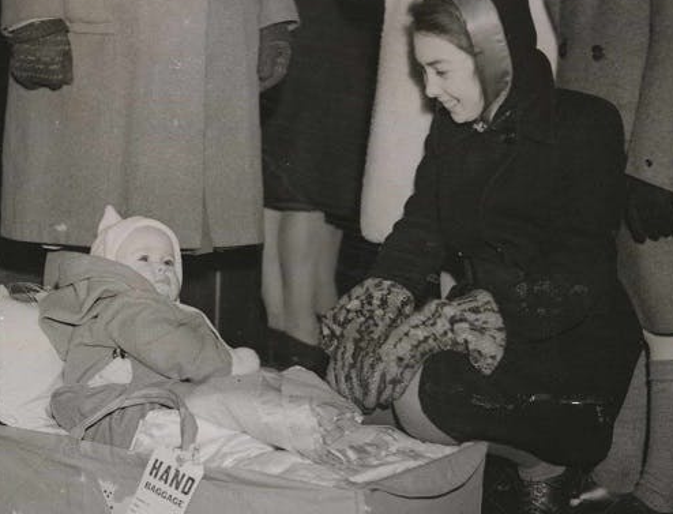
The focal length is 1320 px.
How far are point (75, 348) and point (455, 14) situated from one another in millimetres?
1107

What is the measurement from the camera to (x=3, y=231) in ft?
11.8

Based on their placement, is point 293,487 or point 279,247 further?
point 279,247

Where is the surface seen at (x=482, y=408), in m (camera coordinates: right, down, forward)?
(0.32, 0.33, 2.85)

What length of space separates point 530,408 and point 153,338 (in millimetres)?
839

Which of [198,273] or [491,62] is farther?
[198,273]

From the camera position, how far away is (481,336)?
2.84 meters

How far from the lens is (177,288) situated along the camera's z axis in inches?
123

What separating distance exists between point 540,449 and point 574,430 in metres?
0.09

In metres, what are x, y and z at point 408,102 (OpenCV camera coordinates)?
(0.18, -0.39, 3.38)

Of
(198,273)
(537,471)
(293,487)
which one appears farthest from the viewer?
(198,273)

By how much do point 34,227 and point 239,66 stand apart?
0.70 metres

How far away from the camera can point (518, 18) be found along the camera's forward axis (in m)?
2.88

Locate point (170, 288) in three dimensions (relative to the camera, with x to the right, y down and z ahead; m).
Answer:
(-0.39, 0.07, 3.08)

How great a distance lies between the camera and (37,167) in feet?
11.5

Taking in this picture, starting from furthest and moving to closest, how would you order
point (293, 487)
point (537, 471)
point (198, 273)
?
point (198, 273) > point (537, 471) > point (293, 487)

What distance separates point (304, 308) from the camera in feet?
13.1

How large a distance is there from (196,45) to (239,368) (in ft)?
3.07

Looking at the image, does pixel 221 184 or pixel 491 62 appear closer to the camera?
pixel 491 62

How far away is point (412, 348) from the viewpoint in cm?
285

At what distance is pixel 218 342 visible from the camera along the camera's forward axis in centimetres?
305

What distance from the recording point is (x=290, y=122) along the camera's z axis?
3.94 metres

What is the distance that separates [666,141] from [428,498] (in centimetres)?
97
